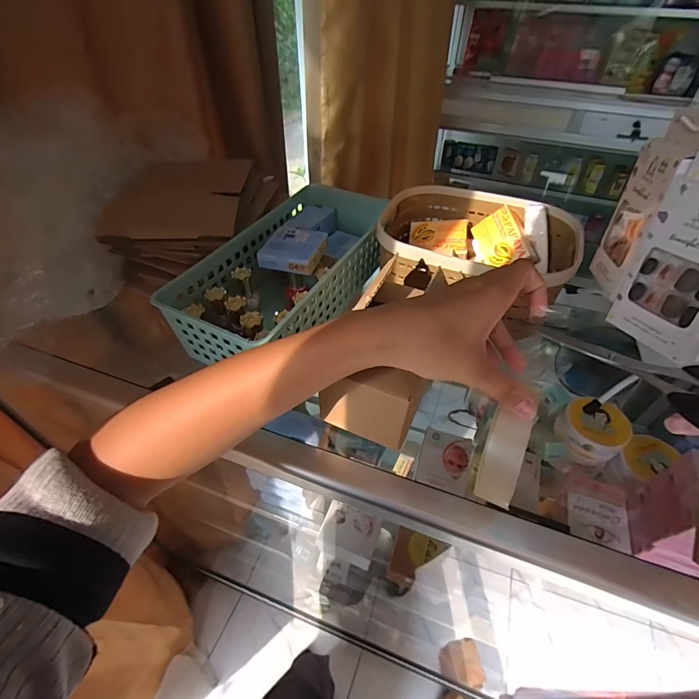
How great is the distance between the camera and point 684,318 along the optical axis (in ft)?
0.917

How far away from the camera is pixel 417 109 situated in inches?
44.44

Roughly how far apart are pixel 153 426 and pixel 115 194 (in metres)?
0.383

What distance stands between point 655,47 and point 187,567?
2.333 metres

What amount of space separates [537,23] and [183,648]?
93.38 inches

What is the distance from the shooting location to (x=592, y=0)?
1276mm

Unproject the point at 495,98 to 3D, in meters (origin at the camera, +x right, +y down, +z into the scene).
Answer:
(0.553, -0.954, 1.436)

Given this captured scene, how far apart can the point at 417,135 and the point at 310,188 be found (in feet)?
2.840

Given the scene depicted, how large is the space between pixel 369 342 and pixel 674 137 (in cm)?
30.6

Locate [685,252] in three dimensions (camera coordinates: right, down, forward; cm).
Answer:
(23.8, -6.9, 26.8)

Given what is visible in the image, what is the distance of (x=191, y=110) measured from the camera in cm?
61.0

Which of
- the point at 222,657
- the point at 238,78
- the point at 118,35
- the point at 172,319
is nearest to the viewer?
the point at 172,319

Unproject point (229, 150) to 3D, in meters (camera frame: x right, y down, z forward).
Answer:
(-0.217, -0.359, 0.683)

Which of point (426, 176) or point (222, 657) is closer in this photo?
point (222, 657)

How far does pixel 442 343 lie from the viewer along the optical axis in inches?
9.00

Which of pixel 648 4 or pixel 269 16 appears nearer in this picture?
pixel 269 16

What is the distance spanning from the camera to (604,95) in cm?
133.3

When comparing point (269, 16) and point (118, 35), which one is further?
point (269, 16)

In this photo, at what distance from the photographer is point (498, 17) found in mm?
1459

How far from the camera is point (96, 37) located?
20.34 inches

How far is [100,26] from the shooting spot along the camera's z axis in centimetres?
50.7

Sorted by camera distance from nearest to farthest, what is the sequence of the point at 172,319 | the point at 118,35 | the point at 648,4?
the point at 172,319
the point at 118,35
the point at 648,4

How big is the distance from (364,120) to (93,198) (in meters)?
0.742
